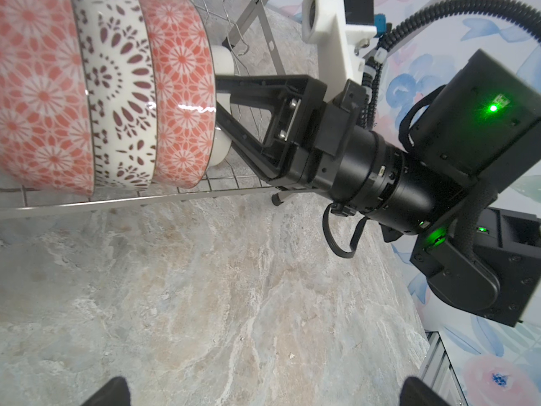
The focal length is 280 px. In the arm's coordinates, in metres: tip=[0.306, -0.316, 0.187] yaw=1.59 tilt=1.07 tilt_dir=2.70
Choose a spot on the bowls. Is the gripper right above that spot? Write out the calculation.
Bowls: pixel (16, 81)
Going straight down, the gripper lands at: (119, 382)
Error right in the picture ~ -0.094 m
Error up in the picture ~ 0.102 m
Picture right, in the arm's axes = (cos(yaw), sin(yaw)) = (cos(1.59), sin(1.59)) = (-0.019, 1.000)
Picture up, in the arm's axes = (-sin(yaw), cos(yaw)) = (-1.000, -0.019)
Move = error right * picture right + error up * picture up = -0.094 * (-0.019, 1.000) + 0.102 * (-1.000, -0.019) = (-0.100, -0.096) m
New position = tip + move = (0.306, -0.316) + (-0.100, -0.096) = (0.206, -0.412) m
Length of the move = sqrt((-0.100)**2 + (-0.096)**2) = 0.139 m
Lined up (within 0.02 m)? 0.139 >= 0.02, so no
